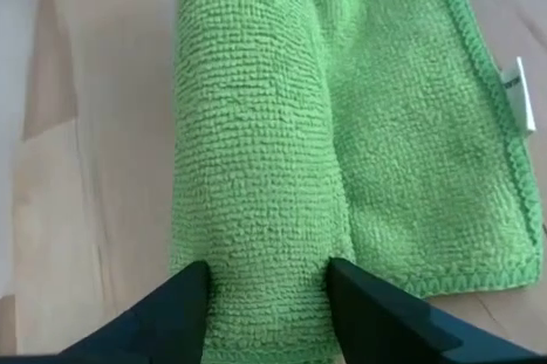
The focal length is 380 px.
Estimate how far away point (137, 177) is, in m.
0.164
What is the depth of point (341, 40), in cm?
15.2
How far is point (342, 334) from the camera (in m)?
0.095
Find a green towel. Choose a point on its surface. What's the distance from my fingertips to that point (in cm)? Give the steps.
Where the fingertips would meet: at (270, 277), depth ≈ 10.9 cm
Green towel: at (354, 159), depth ≈ 13.8 cm
Ahead = object depth − fingertip depth = 13.8 − 10.9 = 2.9 cm
Right of the fingertips ≈ 3.3 cm
Down from the fingertips ≈ -3.8 cm
Total distance = √(ahead² + right² + down²) = √(2.9² + 3.3² + (-3.8)²) = 5.8 cm
